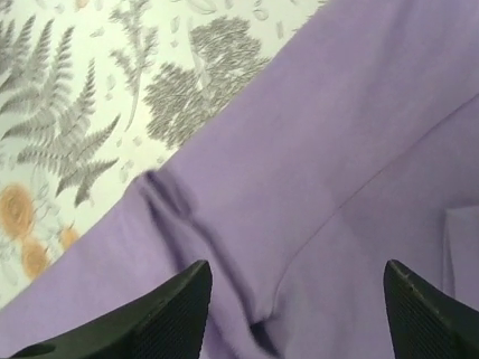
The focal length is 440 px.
Prompt: The fabric seen at (470,74) — how far ahead of the fingertips along the approach axis? Answer in metres.
Response: 0.100 meters

Prompt: Relative to the gripper, how far over to the left or right is the fabric seen at (470,74)? Answer in metres.
Response: Right 0.080 meters

